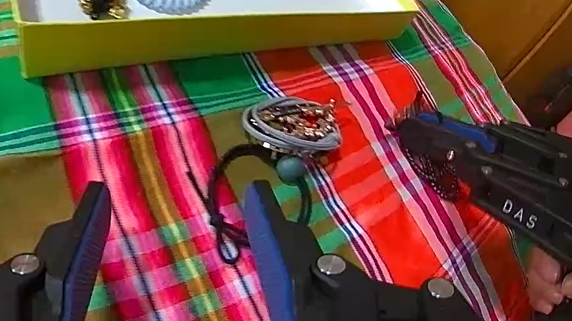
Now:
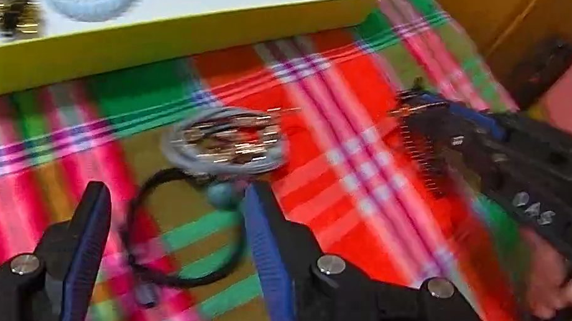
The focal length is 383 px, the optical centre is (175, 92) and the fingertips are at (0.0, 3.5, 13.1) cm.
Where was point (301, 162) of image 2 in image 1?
[351, 151]
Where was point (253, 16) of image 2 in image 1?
[308, 21]
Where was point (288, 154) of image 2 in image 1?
[342, 141]
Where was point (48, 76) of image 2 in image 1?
[137, 56]
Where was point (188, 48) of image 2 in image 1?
[256, 44]
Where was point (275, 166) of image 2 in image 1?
[335, 146]
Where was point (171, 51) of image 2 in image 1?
[239, 46]
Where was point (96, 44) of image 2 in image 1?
[175, 33]
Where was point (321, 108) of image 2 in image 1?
[367, 106]
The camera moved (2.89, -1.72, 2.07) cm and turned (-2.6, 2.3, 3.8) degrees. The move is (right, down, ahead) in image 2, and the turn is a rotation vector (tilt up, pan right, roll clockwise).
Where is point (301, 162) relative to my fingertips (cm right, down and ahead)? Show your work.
Same point in image 1: (351, 151)
Lens distortion: noticeable, but triangulation still works here
With the camera's turn undone = (351, 151) rotated by (2.6, -2.3, -3.8) degrees = (335, 121)
Disparity in y = 121 − 162 = -41 px
Pixels from centre = 121 − 92 = 29 px
Depth = (focal length × move down − pixels from centre × move ahead) / disparity = (383 × (-1.72) − 29 × 2.07) / (-41) = (-658.76 − 60.03) / (-41) = -718.79 / (-41) = 17.5 cm
Right of the camera ≈ 6.0 cm
Down from the camera ≈ 3.4 cm
From the fingertips = (right, down, depth) − fingertips = (6.0, 3.4, 17.5) − (0.0, 3.5, 13.1) = (6.0, -0.1, 4.4) cm
Between the fingers? no
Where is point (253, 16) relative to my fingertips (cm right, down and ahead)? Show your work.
Same point in image 1: (308, 21)
Lens distortion: too large to triangulate
Depth by eye ≈ 18.9 cm
Right of the camera ≈ 4.0 cm
Down from the camera ≈ -3.8 cm
From the fingertips = (right, down, depth) − fingertips = (4.0, -3.8, 18.9) − (0.0, 3.5, 13.1) = (4.0, -7.3, 5.8) cm
Between the fingers? no
